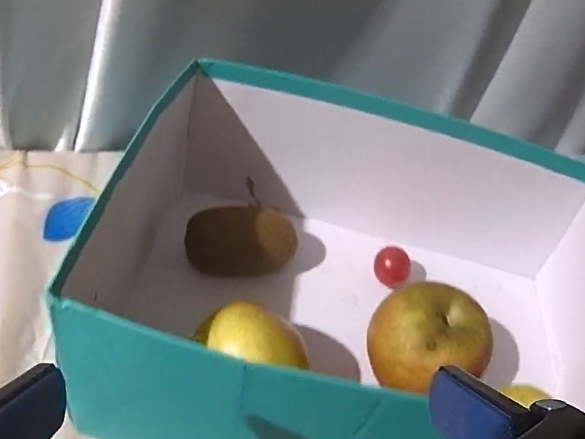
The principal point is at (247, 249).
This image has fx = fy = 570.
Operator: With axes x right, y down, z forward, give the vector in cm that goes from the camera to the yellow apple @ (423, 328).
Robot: (9.2, 5.0, 27.8)
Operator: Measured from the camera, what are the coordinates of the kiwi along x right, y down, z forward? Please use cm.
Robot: (-0.4, 0.7, 34.2)
